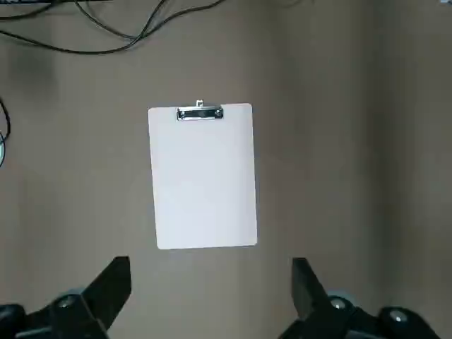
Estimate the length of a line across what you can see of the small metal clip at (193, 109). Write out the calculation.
True span: about 9.6 cm
Edge pixels: (177, 110), (222, 108)
Span in pixels = sqrt((222 - 177)^2 + (110 - 108)^2) = 45 px
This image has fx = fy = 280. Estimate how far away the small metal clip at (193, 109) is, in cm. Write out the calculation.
Depth = focal length * true span / span in pixels = 280 * 9.6 / 45 = 59.7 cm
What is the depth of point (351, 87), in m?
0.585
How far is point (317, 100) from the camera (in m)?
0.587
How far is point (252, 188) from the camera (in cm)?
59.7
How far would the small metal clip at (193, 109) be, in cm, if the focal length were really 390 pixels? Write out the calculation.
Depth = focal length * true span / span in pixels = 390 * 9.6 / 45 = 83.2 cm
